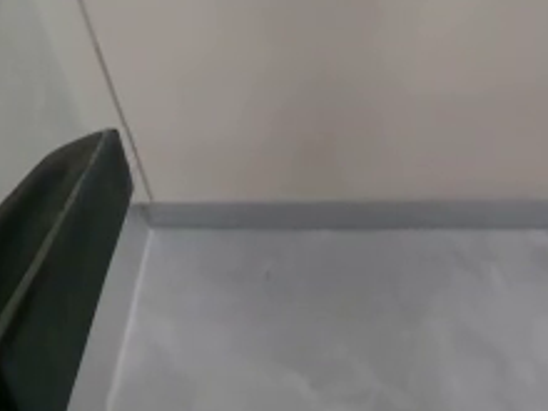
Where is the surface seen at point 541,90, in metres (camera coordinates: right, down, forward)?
(0.222, -0.095, 0.652)

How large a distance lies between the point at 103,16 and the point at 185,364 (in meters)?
0.34

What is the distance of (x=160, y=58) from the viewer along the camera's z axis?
0.64 m

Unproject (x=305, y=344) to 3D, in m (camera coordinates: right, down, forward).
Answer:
(0.032, 0.134, 0.786)

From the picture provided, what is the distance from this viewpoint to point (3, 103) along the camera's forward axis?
0.58 m

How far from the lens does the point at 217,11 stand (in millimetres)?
606

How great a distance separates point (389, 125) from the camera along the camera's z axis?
690 millimetres

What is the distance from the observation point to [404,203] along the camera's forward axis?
2.531ft

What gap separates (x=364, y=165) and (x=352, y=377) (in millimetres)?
199

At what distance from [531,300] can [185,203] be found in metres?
0.36

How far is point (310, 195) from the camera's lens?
2.492 feet

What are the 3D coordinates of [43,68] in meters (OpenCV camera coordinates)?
(-0.171, -0.104, 0.635)

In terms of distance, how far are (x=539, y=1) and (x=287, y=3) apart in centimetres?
18.8

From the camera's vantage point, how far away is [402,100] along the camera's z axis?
66.9 cm

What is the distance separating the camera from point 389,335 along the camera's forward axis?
78.6 centimetres

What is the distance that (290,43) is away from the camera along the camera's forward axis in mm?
627
